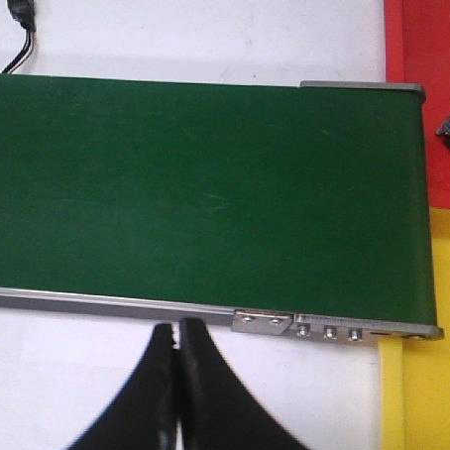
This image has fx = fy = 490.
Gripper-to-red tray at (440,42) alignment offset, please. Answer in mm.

right: 215; up: 71

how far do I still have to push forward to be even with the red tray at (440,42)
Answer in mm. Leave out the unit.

343

